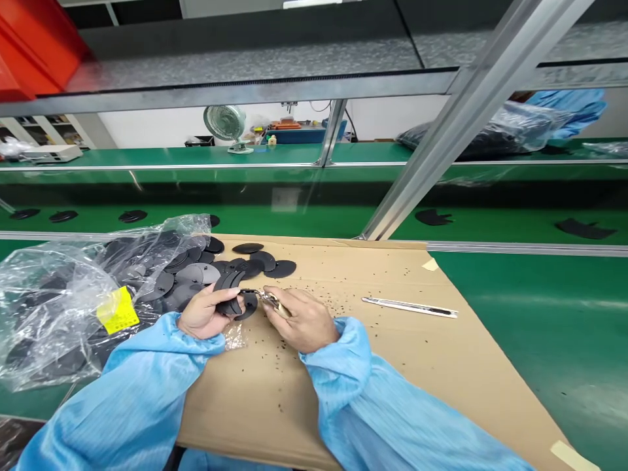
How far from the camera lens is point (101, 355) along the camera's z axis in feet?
0.708

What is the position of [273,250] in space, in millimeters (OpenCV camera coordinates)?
(-97, 47, 487)

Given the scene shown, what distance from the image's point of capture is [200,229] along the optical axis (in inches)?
18.42

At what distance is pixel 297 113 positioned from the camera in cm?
201.9

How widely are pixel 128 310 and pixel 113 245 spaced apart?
22.7 centimetres

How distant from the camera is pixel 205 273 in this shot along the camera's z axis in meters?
0.363

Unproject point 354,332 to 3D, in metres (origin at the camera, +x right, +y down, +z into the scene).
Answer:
(0.044, 0.159, 0.286)

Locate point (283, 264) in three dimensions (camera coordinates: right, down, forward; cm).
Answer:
(-6.8, 8.3, 45.3)

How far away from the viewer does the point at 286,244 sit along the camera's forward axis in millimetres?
516

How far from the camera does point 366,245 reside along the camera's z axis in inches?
21.35

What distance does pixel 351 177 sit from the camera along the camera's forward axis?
3.520 ft

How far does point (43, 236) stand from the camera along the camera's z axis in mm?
266

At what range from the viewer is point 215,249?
43.6 centimetres
